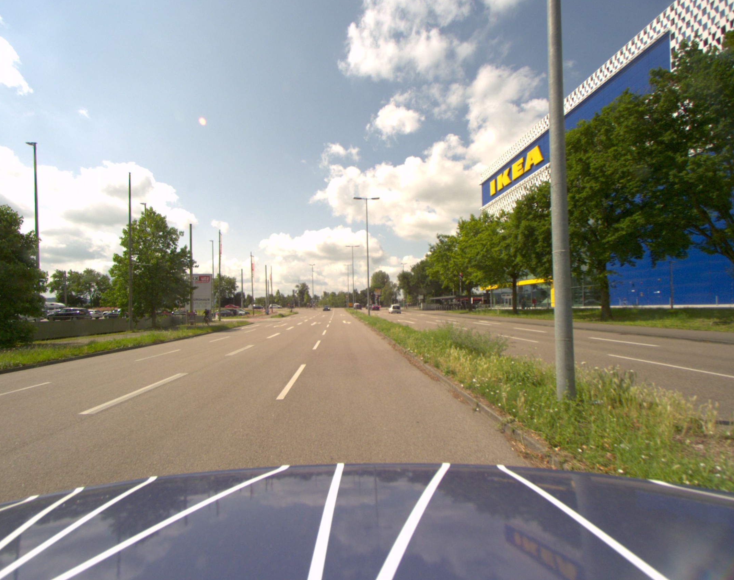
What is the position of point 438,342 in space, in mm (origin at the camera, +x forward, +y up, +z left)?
(10328, -1724, -2232)

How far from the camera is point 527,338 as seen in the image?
1540 centimetres

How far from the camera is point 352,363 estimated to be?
357 inches

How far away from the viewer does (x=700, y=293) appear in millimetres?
34231

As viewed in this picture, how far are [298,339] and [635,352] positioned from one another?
1333 centimetres

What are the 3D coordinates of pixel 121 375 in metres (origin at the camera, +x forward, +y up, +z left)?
(8.03, -2.38, 6.88)

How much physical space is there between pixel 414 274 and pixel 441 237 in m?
28.0

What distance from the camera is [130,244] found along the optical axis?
20.8 m

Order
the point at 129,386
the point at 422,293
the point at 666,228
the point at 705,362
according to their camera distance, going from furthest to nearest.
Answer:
the point at 422,293, the point at 666,228, the point at 705,362, the point at 129,386

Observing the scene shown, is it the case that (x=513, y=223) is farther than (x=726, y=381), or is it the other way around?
(x=513, y=223)

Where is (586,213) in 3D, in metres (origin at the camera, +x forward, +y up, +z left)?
(24.89, 5.48, -15.95)

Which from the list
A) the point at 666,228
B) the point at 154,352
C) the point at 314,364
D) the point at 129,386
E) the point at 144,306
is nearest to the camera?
the point at 129,386

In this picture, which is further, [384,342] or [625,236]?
[625,236]

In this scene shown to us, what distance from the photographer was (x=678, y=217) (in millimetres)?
18396

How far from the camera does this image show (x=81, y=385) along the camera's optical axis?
22.8ft

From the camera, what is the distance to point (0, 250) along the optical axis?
11568 mm

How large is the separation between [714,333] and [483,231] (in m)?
23.9

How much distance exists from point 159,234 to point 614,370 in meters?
30.8

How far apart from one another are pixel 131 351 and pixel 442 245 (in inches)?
1715

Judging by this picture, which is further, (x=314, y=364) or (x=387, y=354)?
(x=387, y=354)

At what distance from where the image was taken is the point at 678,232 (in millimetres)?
20799

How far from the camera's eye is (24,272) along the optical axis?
12.0m

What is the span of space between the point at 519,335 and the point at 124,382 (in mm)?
17241
